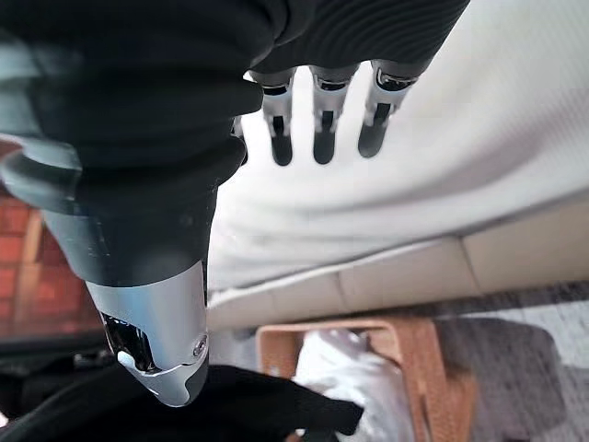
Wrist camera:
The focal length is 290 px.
Input: Judging from the image, how far is the surface at <287, 200> from the surface at <429, 199>?
(a) 3.0 in (b) 6.6 in (c) 1.4 in
Output: b
Input: Camera-to-surface at <287, 200> range?
(a) 8.4 in (b) 15.3 in
Output: b
Input: I want to know how far the surface at <429, 199> is from the camera.
(a) 40.0 in (b) 12.1 in (c) 72.7 in (d) 22.0 in
Output: b
Input: which is nearer, the surface at <128, 178> or the surface at <470, 331>
(a) the surface at <128, 178> (b) the surface at <470, 331>
Output: a
Input: How far from the camera would you say the surface at <167, 277> is?
(a) 2.6 in (b) 5.6 in
Output: a
Input: What's nearer the camera in this picture, the surface at <541, 249> or the surface at <377, 61>?
(a) the surface at <541, 249> (b) the surface at <377, 61>
Output: b
Input: Give me the direct distance from the surface at <541, 249> to the surface at <377, 61>.
(a) 21.0 in (b) 13.2 in
Output: b
